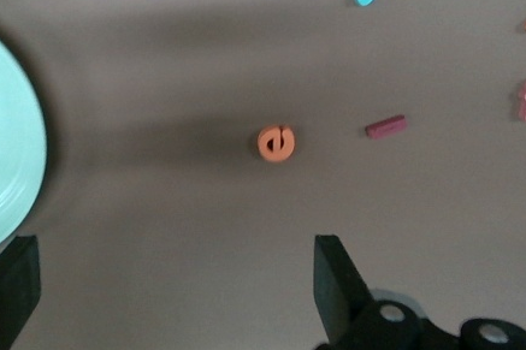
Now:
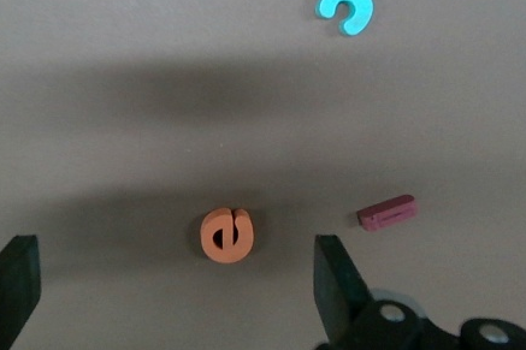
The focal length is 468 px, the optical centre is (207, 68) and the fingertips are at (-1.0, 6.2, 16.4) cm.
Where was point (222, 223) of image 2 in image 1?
[273, 134]
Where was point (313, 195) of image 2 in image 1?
[334, 115]
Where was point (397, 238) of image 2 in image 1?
[393, 145]
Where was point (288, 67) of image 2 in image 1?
[317, 27]
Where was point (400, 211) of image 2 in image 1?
[395, 125]
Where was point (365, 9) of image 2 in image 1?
out of view
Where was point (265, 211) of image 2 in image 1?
[302, 126]
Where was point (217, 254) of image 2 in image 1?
[269, 155]
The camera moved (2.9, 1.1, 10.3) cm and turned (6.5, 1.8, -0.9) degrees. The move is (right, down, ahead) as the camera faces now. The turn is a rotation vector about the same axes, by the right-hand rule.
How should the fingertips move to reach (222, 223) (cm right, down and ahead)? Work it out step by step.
Same point in image 1: (273, 134)
Lens distortion: small
With the camera's turn undone = (273, 134) rotated by (-6.5, -1.8, 0.9) degrees = (258, 190)
Shift in x = 258 - 222 = 36 px
Pixels from centre = 258 - 207 = 51 px
Depth = (focal length · move right - pixels from centre · move ahead) / shift = (468 · 2.9 - 51 · 10.3) / 36 = (1357.2 - 525.3) / 36 = 831.9 / 36 = 23.1 cm
Right of the camera = (x - centre x) · depth / focal length = (222 - 207) · 23.1 / 468 = 0.7 cm
Down from the camera = (y - centre y) · depth / focal length = (223 - 68) · 23.1 / 468 = 7.7 cm
From the fingertips = (right, down, depth) - fingertips = (0.7, 7.7, 23.1) - (-1.0, 6.2, 16.4) = (1.7, 1.5, 6.7) cm
Between the fingers? no
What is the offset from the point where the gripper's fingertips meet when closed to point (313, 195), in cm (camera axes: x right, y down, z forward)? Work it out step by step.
Same point in image 1: (334, 115)
Lens distortion: small
With the camera's turn undone = (334, 115) rotated by (-6.5, -1.8, 0.9) degrees = (319, 171)
Shift in y = 171 - 195 = -24 px
Pixels from centre = 171 - 68 = 103 px
Depth = (focal length · move down - pixels from centre · move ahead) / shift = (468 · 1.1 - 103 · 10.3) / (-24) = (514.8 - 1060.9) / (-24) = -546.1 / (-24) = 22.8 cm
Right of the camera = (x - centre x) · depth / focal length = (313 - 207) · 22.8 / 468 = 5.2 cm
Down from the camera = (y - centre y) · depth / focal length = (195 - 68) · 22.8 / 468 = 6.2 cm
From the fingertips = (right, down, depth) - fingertips = (5.2, 6.2, 22.8) - (-1.0, 6.2, 16.4) = (6.2, 0.0, 6.4) cm
Between the fingers? no
